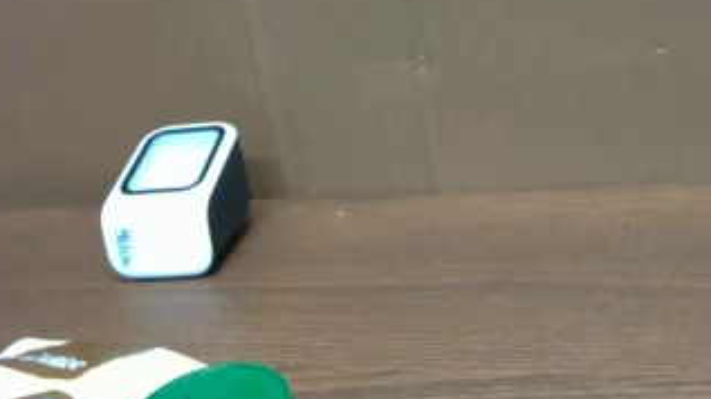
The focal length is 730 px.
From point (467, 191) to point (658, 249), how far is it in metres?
0.20

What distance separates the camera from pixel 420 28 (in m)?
0.60

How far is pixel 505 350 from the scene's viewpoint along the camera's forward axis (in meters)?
0.42

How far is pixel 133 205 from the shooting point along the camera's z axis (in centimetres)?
58.2

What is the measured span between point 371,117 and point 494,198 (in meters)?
0.13

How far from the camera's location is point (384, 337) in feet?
1.51

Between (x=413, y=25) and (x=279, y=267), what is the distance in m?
0.23

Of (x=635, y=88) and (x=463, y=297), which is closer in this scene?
(x=463, y=297)

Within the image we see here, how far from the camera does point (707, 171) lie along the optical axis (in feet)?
1.88

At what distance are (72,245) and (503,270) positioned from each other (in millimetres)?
405

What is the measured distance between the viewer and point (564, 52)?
0.57 metres

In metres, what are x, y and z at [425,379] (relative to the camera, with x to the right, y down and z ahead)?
(0.041, 0.103, 0.411)

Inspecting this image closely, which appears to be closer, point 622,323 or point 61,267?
point 622,323

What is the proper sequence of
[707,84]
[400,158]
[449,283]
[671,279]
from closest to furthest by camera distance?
[671,279], [449,283], [707,84], [400,158]

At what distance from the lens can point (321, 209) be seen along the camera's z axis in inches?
26.36

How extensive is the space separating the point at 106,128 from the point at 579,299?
20.11 inches

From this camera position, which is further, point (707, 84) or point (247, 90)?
point (247, 90)

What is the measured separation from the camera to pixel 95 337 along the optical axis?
20.73 inches

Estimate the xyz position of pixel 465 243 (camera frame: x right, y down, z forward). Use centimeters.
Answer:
(8.6, 3.4, 55.8)

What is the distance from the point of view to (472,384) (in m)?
0.40

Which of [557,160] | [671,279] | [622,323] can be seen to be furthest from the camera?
[557,160]

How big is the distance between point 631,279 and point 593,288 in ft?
0.09

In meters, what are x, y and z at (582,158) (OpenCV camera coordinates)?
(0.193, -0.035, 0.604)
